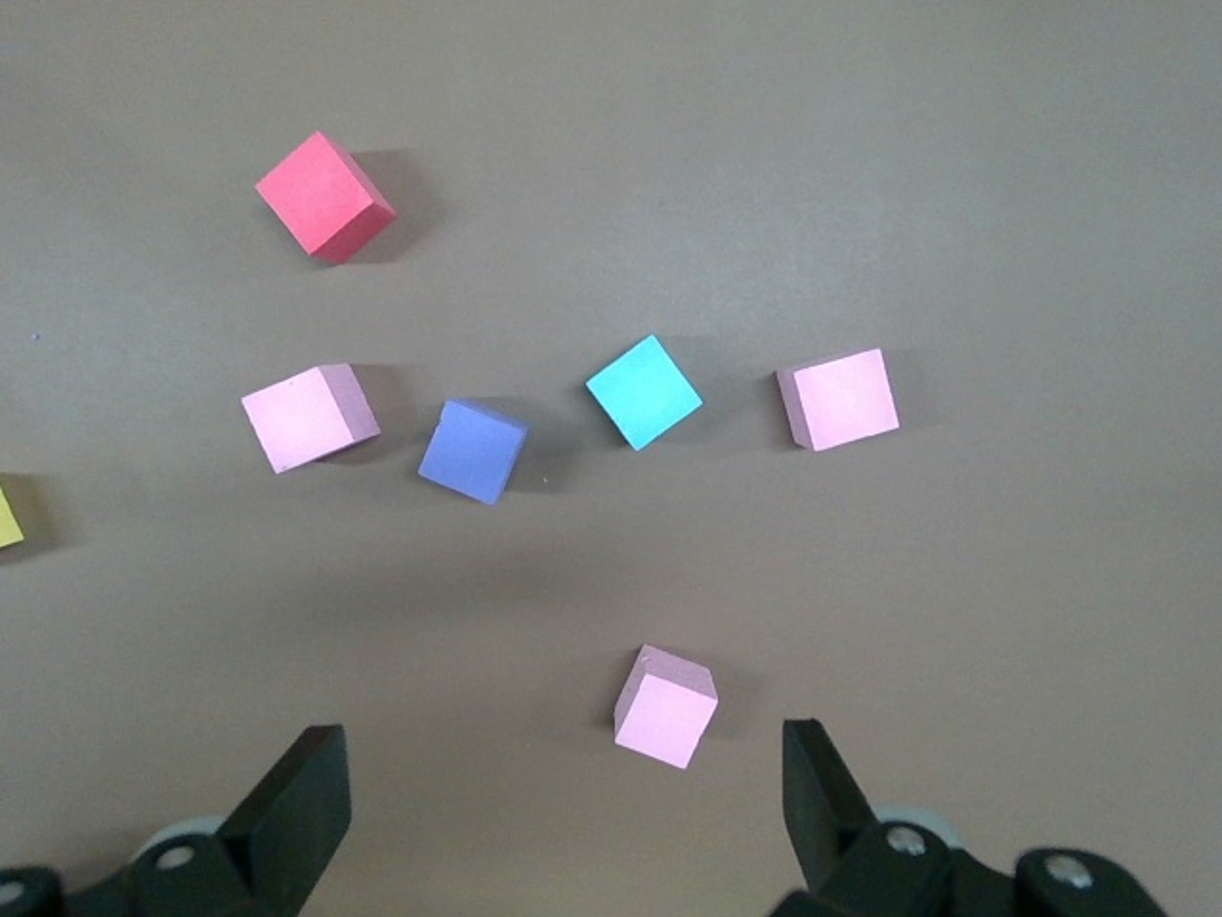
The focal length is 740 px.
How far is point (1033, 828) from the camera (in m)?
0.63
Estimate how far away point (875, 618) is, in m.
0.60
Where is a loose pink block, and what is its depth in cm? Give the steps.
Location: (669, 707)
Edges: (646, 755), (684, 659)
Size in the image = sqrt((684 - 646)^2 + (755 - 659)^2) = 103 px
Actual size: about 7.9 cm
Distance = focal length * actual size / size in the image = 740 * 7.9 / 103 = 56.8 cm
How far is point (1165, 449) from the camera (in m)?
0.58
